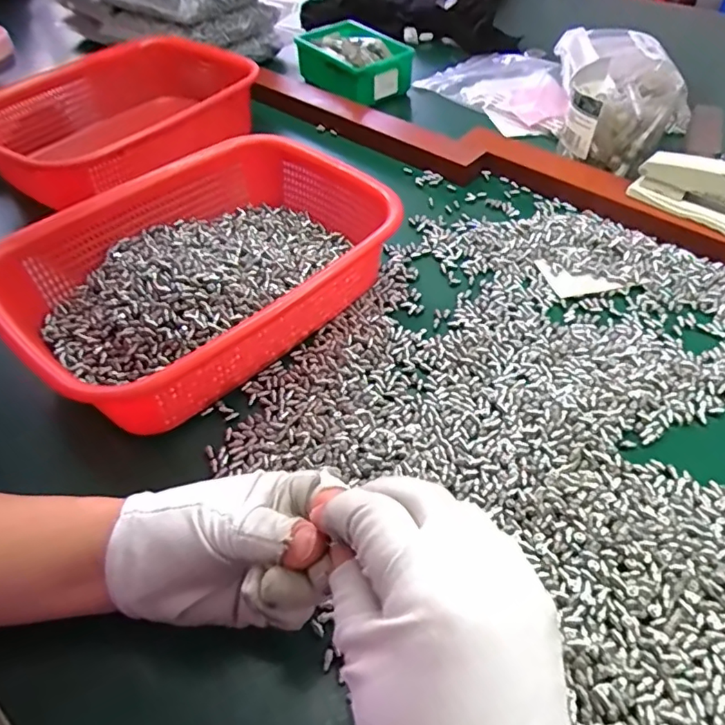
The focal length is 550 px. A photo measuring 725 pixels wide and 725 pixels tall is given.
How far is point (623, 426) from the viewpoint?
0.37m

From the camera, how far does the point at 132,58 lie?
647mm

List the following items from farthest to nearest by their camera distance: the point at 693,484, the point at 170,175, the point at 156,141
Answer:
the point at 156,141 > the point at 170,175 > the point at 693,484

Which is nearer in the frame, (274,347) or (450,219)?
(274,347)

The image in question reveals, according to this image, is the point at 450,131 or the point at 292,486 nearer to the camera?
the point at 292,486

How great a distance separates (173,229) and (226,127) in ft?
0.67

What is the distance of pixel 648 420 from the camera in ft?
1.22

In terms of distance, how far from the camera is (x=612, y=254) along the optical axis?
478 mm

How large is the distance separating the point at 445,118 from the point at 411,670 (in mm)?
698

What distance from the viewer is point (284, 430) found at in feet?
1.20

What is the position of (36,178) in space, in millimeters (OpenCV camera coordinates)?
(-296, -167, 496)

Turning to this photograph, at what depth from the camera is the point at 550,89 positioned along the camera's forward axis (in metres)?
0.70

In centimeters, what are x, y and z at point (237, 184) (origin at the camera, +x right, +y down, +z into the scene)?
(-12.0, -17.1, 52.1)

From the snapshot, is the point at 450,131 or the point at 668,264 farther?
the point at 450,131

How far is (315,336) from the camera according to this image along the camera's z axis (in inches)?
16.75

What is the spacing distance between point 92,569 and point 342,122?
1.817 ft

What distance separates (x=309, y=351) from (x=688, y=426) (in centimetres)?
27.3

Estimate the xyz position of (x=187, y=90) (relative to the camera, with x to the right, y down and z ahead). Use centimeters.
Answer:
(-23.0, -35.9, 71.5)

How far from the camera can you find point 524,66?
29.22 inches

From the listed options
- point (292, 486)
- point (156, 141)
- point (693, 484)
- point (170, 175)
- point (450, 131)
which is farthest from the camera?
point (450, 131)

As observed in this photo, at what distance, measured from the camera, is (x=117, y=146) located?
0.50m

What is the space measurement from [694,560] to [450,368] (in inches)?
7.44

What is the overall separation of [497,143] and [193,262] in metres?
0.38
